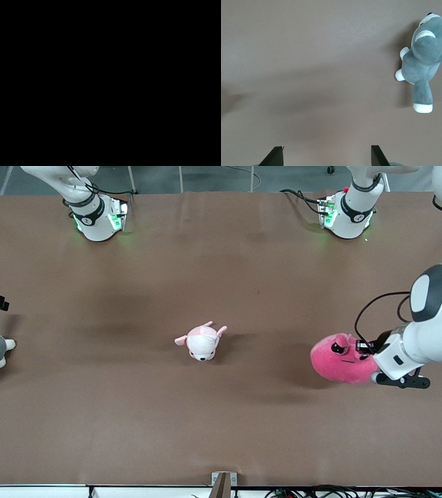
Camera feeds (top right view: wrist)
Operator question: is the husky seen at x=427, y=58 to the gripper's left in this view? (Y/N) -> N
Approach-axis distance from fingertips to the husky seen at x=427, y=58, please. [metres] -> approx. 0.235 metres
